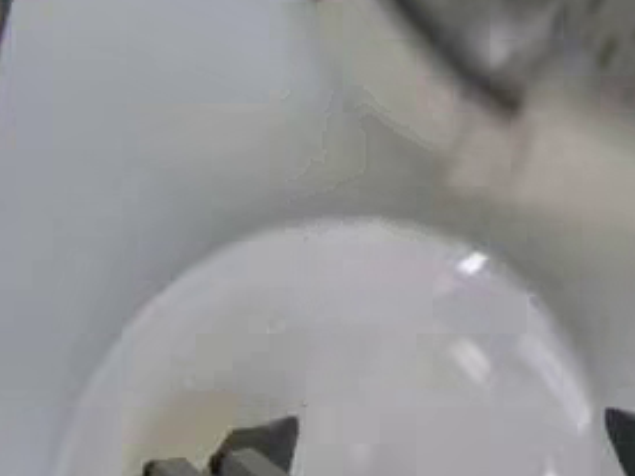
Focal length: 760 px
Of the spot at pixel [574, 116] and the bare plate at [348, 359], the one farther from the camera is the bare plate at [348, 359].
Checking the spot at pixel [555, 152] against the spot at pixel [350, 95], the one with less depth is the spot at pixel [555, 152].
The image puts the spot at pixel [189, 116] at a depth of 44.4cm.
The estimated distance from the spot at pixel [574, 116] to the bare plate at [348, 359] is 22.6cm.
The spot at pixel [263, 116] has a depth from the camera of 45.1cm.
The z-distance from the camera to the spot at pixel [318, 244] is 42.4cm.
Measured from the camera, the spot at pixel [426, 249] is 43.6cm away.
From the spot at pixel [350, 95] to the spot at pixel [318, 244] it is 9.8cm.
